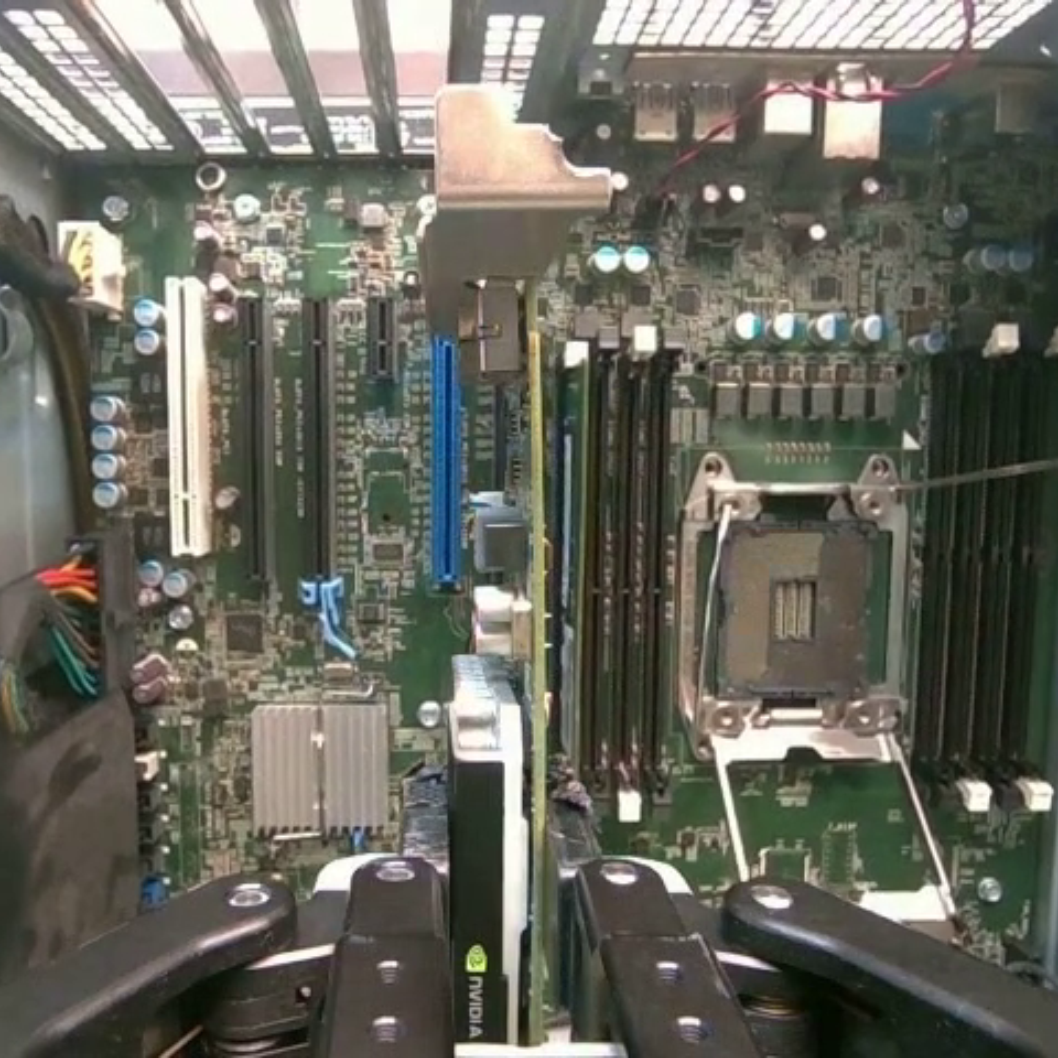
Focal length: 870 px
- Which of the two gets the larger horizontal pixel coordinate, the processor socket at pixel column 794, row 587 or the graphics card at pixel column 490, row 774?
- the processor socket
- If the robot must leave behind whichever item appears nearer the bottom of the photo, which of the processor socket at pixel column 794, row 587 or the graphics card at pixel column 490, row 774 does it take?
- the processor socket
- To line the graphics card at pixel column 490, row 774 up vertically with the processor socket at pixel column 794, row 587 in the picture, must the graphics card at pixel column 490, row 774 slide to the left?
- no
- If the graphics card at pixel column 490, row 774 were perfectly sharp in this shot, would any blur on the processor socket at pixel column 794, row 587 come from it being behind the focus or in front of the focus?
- behind the focus
